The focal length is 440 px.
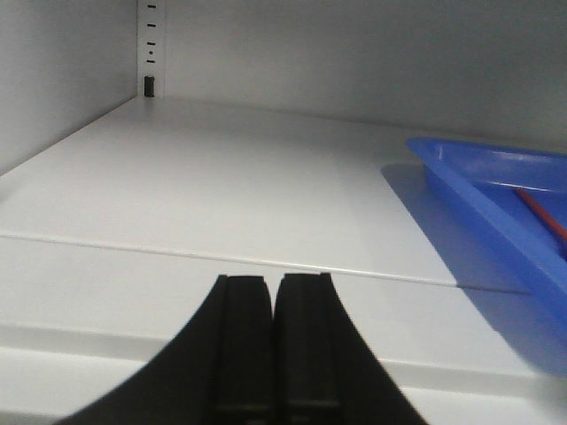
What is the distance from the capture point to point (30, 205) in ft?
0.754

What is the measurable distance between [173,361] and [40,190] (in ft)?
0.683

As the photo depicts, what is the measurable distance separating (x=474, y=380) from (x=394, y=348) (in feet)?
0.093

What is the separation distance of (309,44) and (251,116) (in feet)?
0.362

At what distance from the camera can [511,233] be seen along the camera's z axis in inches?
7.61

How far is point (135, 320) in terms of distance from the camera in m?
0.160

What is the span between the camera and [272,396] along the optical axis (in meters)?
0.073

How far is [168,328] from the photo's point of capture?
0.521ft

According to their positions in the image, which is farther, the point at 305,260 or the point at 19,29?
the point at 19,29

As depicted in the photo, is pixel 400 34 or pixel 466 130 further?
pixel 466 130

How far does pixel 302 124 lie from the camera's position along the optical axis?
48.8cm

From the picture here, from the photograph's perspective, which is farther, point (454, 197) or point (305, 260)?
point (454, 197)

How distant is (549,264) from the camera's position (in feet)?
0.549

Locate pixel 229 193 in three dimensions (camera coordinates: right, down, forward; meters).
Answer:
(-0.028, 0.000, 0.281)

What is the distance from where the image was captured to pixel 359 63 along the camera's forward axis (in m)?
0.517

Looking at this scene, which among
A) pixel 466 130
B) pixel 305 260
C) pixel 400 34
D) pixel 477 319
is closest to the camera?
pixel 477 319

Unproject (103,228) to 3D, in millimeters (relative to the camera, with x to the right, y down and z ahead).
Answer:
(-84, 18, 218)

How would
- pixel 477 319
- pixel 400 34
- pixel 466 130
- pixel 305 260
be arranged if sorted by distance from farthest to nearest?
pixel 466 130
pixel 400 34
pixel 305 260
pixel 477 319

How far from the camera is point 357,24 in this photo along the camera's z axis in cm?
50.1

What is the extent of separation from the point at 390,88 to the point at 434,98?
56mm

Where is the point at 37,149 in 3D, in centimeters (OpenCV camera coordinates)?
(-16.2, -3.0, 30.3)

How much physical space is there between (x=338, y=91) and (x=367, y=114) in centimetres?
4.6

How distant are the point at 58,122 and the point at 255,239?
0.648 feet
